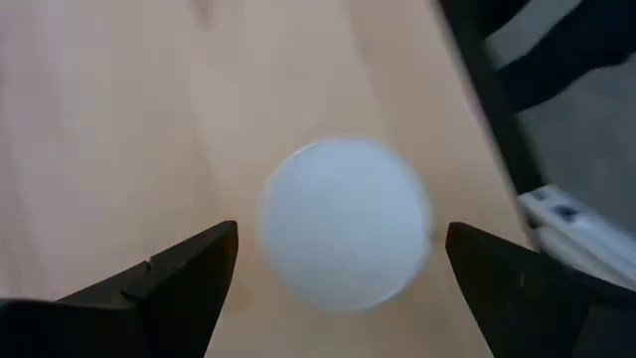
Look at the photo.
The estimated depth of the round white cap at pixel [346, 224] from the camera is 87 millimetres.
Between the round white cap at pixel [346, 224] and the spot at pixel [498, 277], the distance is 42 millimetres.
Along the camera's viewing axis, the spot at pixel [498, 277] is 83 millimetres out.
